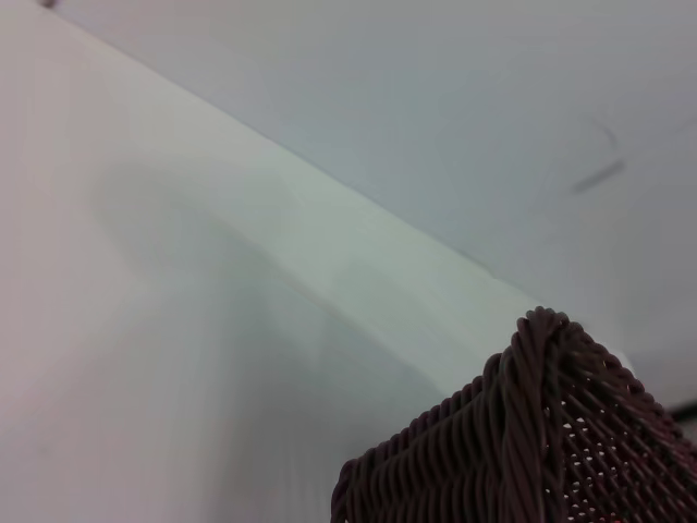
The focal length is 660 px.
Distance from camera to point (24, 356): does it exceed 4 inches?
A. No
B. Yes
B
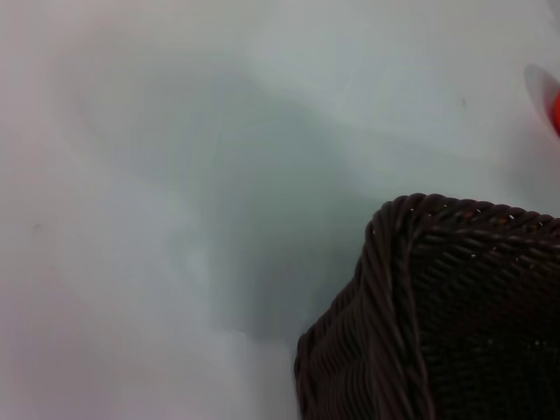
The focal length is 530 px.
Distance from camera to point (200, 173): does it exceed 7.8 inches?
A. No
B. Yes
B
